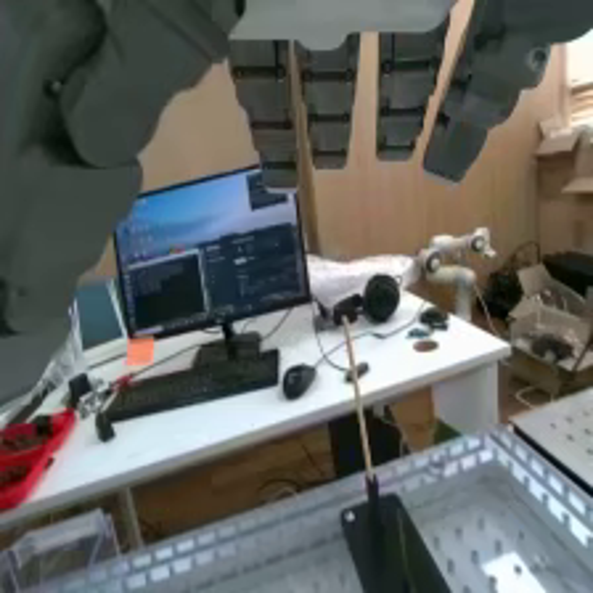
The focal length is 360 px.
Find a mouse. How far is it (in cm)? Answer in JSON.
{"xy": [297, 379], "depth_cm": 80.8}
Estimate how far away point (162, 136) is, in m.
2.634
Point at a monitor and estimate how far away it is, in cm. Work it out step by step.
Position in the image: (221, 250)
Edge pixels: (120, 264), (301, 238)
Span in pixels = √((301 − 120)² + (264 − 238)²) = 183 px
Real span ≈ 53.1 cm
Distance from the camera = focal length × real span ÷ span in pixels = 360 × 53.1 ÷ 183 = 104.5 cm
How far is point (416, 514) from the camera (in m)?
0.393
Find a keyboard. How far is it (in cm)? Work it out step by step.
Position in the image: (210, 382)
Edge pixels: (108, 406), (278, 366)
Span in pixels = √((278 − 108)² + (406 − 366)²) = 175 px
Real span ≈ 43.9 cm
Distance from the camera = focal length × real span ÷ span in pixels = 360 × 43.9 ÷ 175 = 90.3 cm
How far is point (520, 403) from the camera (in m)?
1.981
